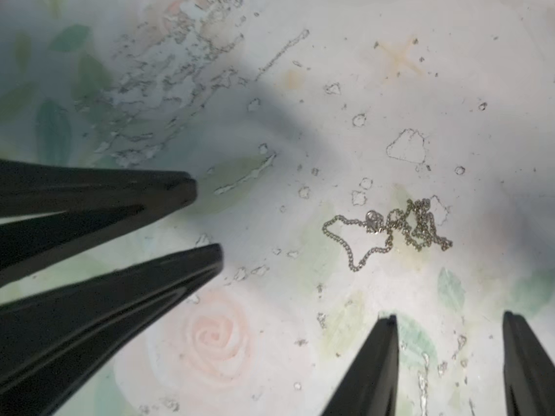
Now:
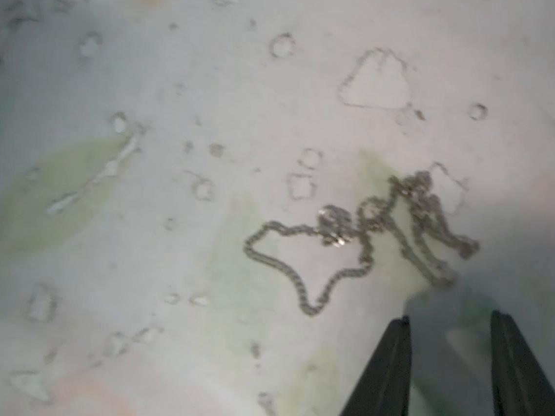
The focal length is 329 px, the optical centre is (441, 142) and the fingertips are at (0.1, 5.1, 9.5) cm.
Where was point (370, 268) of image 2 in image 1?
[390, 248]
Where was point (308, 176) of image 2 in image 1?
[363, 193]
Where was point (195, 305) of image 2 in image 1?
[290, 257]
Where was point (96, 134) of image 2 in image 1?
[250, 153]
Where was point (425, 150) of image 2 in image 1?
[429, 187]
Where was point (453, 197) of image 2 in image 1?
[441, 215]
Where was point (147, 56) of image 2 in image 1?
[284, 115]
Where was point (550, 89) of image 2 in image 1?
[500, 163]
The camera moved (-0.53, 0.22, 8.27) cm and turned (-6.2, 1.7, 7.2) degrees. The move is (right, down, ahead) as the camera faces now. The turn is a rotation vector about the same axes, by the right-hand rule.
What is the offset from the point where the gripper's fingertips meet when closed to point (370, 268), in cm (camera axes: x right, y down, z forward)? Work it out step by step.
In image 1: (390, 248)
Lens distortion: small
With the camera's turn undone = (390, 248) rotated by (6.2, -1.7, -7.2) degrees = (393, 216)
Disparity in y = 216 - 268 = -52 px
Pixels from centre = 216 - 142 = 74 px
Depth = (focal length × move down - pixels from centre × move ahead) / disparity = (329 × 0.22 - 74 × 8.27) / (-52) = (72.38 - 611.98) / (-52) = -539.6 / (-52) = 10.4 cm
Right of the camera ≈ -2.2 cm
Down from the camera ≈ 3.7 cm
Offset = (right, down, depth) - fingertips = (-2.2, 3.7, 10.4) - (0.1, 5.1, 9.5) = (-2.3, -1.4, 0.9) cm
Between the fingers? maybe
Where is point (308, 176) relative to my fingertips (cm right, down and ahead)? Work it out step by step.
In image 1: (363, 193)
Lens distortion: small
With the camera's turn undone = (363, 193) rotated by (6.2, -1.7, -7.2) degrees = (358, 167)
Disparity in x = 358 - 308 = 50 px
Pixels from centre = 358 - 441 = -83 px
Depth = (focal length × move right - pixels from centre × move ahead) / disparity = (329 × (-0.53) - (-83) × 8.27) / 50 = (-174.37 - (-686.41)) / 50 = 512.04 / 50 = 10.2 cm
Right of the camera = (x - centre x) × depth / focal length = (308 - 441) × 10.2 / 329 = -4.1 cm
Down from the camera = (y - centre y) × depth / focal length = (176 - 142) × 10.2 / 329 = 1.1 cm
Offset = (right, down, depth) - fingertips = (-4.1, 1.1, 10.2) - (0.1, 5.1, 9.5) = (-4.2, -4.0, 0.7) cm
Between the fingers? no
